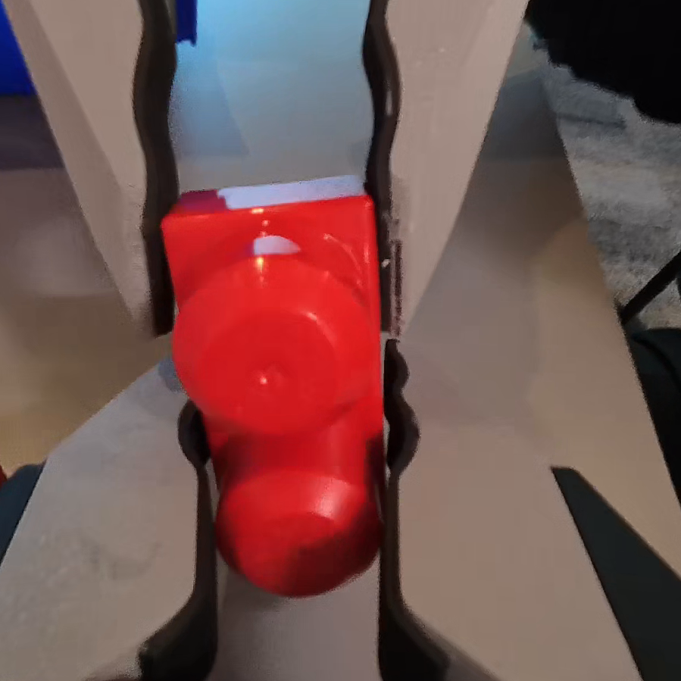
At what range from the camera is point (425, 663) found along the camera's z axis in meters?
0.068

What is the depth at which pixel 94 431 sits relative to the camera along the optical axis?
0.317 feet

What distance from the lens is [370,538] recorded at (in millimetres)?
95

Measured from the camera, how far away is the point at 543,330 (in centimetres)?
25.9

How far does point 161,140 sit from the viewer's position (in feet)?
0.313

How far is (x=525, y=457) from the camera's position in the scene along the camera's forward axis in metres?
0.096

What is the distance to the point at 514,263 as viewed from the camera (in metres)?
0.277

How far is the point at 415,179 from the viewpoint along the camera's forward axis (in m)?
0.090

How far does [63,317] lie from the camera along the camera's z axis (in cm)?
21.2

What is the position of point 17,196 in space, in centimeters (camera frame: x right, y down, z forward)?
(-12.8, -5.5, 23.8)
